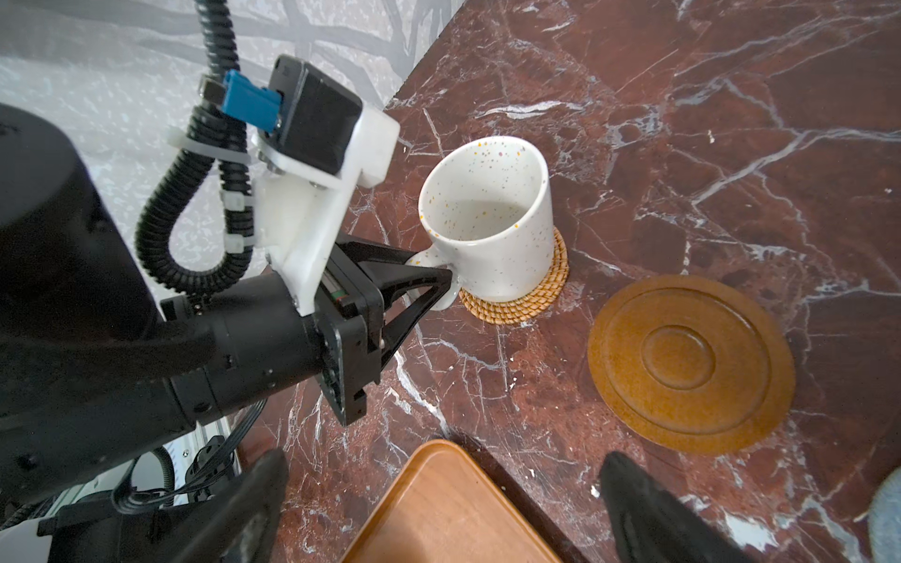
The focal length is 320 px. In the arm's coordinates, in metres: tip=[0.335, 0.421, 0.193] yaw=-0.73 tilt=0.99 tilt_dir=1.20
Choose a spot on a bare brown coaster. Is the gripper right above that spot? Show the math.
Bare brown coaster: pixel (690, 362)
Spot straight below the gripper: (550, 448)
Error right in the picture ≈ 0.099 m
Error up in the picture ≈ 0.048 m
Picture right, in the arm's axes = (cos(yaw), sin(yaw)) = (cos(-0.73), sin(-0.73)) = (0.745, -0.667)
Picture up, in the arm's axes = (-sin(yaw), cos(yaw)) = (0.667, 0.745)
Move = error right × picture right + error up × picture up = 0.099 × (0.745, -0.667) + 0.048 × (0.667, 0.745) = (0.106, -0.030) m
Target = tip + move = (0.335, 0.421) + (0.106, -0.030) = (0.441, 0.391) m
Distance to move = √(0.106² + (-0.030)²) = 0.110 m
Lined up (within 0.02 m)? 0.110 ≥ 0.02, so no
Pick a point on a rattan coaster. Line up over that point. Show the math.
Rattan coaster: pixel (516, 308)
Spot straight below the gripper: (550, 448)
Error right in the picture ≈ -0.011 m
Error up in the picture ≈ 0.104 m
Picture right, in the arm's axes = (cos(yaw), sin(yaw)) = (cos(-0.73), sin(-0.73)) = (0.745, -0.667)
Picture up, in the arm's axes = (-sin(yaw), cos(yaw)) = (0.667, 0.745)
Move = error right × picture right + error up × picture up = -0.011 × (0.745, -0.667) + 0.104 × (0.667, 0.745) = (0.061, 0.085) m
Target = tip + move = (0.335, 0.421) + (0.061, 0.085) = (0.396, 0.506) m
Distance to move = √(0.061² + 0.085²) = 0.105 m
Already lined up (within 0.02 m)? 0.105 ≥ 0.02, so no
